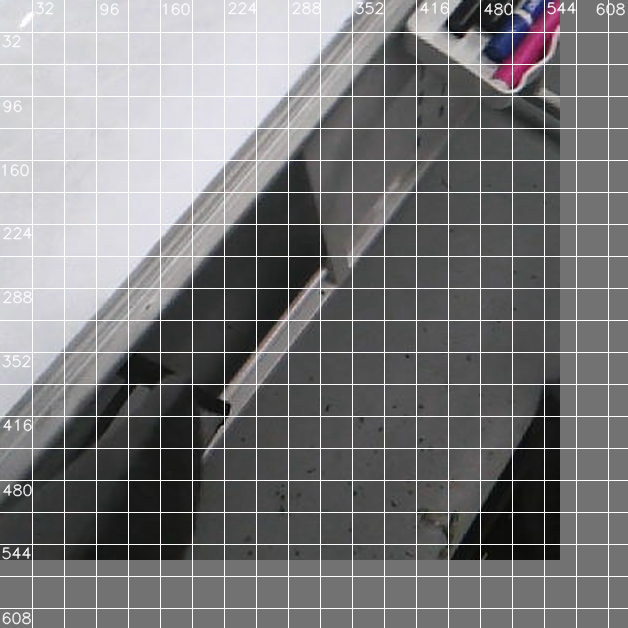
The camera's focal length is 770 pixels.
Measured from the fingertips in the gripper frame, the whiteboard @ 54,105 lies 98 millimeters left, 17 millimeters up and 149 millimeters forward.
